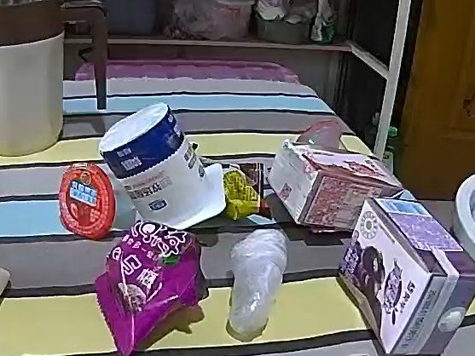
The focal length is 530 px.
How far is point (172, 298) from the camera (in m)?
0.24
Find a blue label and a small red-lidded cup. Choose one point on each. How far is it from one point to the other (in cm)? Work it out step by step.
Blue label: pixel (145, 146), depth ≈ 28.4 cm
Small red-lidded cup: pixel (87, 201), depth ≈ 31.1 cm
Difference in the image plane ≈ 4.7 cm
Depth difference = 31.1 - 28.4 = 2.7 cm
Total distance = √(difference in the image plane² + depth difference²) = √(4.7² + 2.7²) = 5.4 cm
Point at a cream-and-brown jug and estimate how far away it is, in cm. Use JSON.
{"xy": [14, 75], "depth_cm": 37.2}
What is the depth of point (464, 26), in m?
1.15
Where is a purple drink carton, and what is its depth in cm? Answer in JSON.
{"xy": [411, 288], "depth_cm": 22.3}
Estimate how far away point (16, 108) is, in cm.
38.9
